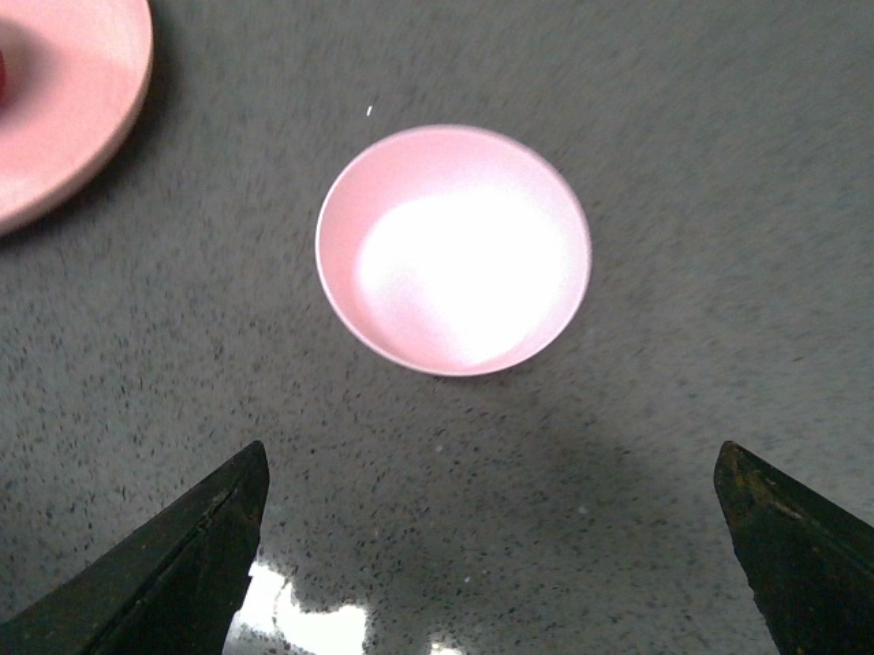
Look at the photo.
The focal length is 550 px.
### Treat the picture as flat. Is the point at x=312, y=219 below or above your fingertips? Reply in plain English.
In the picture, the point at x=312, y=219 is above the fingertips.

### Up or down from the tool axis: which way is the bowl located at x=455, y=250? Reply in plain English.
The gripper should go down.

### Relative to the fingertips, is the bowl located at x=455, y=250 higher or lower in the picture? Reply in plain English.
The bowl located at x=455, y=250 is higher in the picture.

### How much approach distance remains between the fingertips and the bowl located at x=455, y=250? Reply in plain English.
Around 198 millimetres to go.

